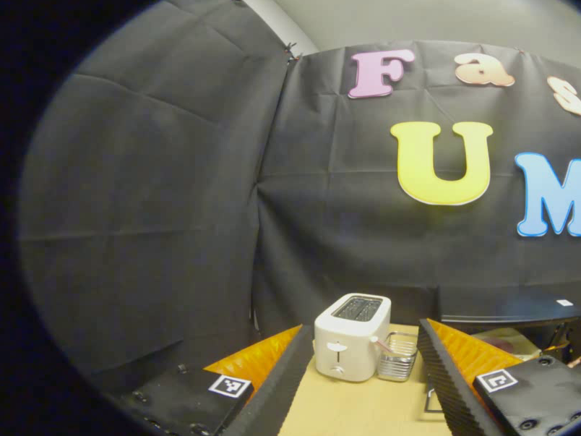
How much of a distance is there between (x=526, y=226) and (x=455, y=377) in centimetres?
73.3

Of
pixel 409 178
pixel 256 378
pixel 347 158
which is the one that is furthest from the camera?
pixel 347 158

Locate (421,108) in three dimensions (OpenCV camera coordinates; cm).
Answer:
(44.8, -47.2, 66.5)

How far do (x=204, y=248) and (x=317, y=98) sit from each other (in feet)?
2.71

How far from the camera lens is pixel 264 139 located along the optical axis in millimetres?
907

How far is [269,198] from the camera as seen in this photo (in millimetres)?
875

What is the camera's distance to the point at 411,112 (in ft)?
2.25

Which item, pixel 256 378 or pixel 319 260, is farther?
pixel 319 260

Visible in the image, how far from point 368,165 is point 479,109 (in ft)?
1.64

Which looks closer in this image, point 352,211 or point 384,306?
point 384,306

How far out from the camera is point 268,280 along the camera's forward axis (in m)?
0.88

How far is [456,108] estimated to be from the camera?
1.928 ft

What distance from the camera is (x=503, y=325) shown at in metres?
0.23

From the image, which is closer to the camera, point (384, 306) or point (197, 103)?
point (384, 306)

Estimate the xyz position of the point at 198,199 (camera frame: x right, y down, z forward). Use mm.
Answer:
(-285, -61, 668)

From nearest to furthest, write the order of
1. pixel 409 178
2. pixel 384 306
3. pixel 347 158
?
pixel 384 306, pixel 409 178, pixel 347 158

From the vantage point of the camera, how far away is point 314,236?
80.7 cm

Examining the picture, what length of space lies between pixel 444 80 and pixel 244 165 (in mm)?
875

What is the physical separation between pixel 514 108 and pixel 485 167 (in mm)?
349

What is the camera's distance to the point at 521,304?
10.43 inches

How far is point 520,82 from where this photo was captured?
408 mm

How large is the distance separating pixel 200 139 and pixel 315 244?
570 millimetres

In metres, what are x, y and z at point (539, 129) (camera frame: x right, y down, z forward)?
(0.823, -0.388, 0.386)
